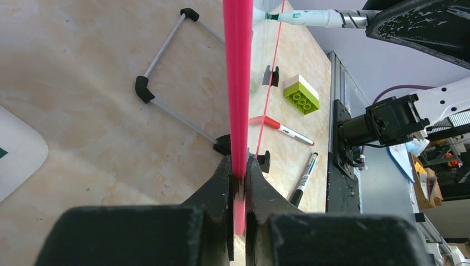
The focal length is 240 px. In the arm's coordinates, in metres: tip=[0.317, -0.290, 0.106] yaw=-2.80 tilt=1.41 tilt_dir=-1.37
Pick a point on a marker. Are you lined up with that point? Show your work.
Marker: pixel (297, 194)
Where the gripper would land, going straight down: (169, 192)
Gap right in the picture ≈ 0.191 m
Gap up in the picture ≈ 0.030 m
Picture right, in the arm's axes = (cos(yaw), sin(yaw)) = (cos(-2.80), sin(-2.80)) = (-0.942, -0.335)
Picture up, in the arm's axes = (-sin(yaw), cos(yaw)) = (0.335, -0.942)
Move = gap right * picture right + gap up * picture up = 0.191 * (-0.942, -0.335) + 0.030 * (0.335, -0.942) = (-0.170, -0.092) m
Target = tip + move = (0.317, -0.290) + (-0.170, -0.092) = (0.147, -0.382) m
Length of the move = sqrt((-0.170)^2 + (-0.092)^2) = 0.193 m
Lined up (within 0.02 m)? 0.193 >= 0.02, so no
